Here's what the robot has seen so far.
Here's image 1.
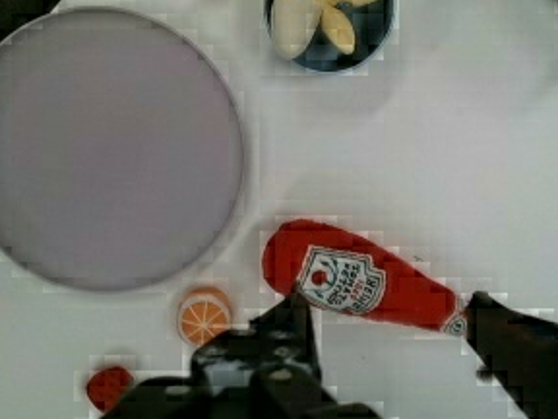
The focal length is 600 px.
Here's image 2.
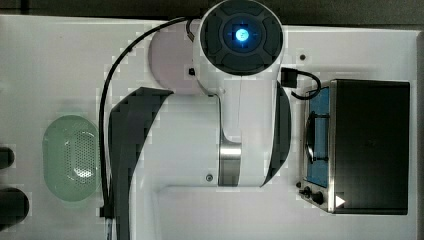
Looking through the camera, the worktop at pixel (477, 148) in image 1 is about 55 centimeters away.
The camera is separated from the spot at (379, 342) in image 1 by 54 centimeters.
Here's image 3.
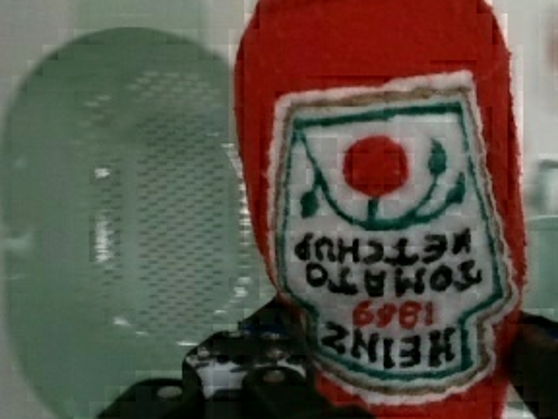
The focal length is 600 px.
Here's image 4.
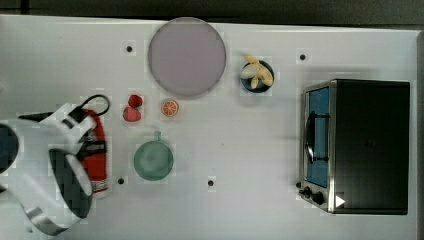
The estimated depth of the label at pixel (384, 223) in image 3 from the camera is 12 centimeters.
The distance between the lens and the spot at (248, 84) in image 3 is 12 centimeters.
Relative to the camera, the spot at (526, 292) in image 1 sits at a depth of 54 centimeters.
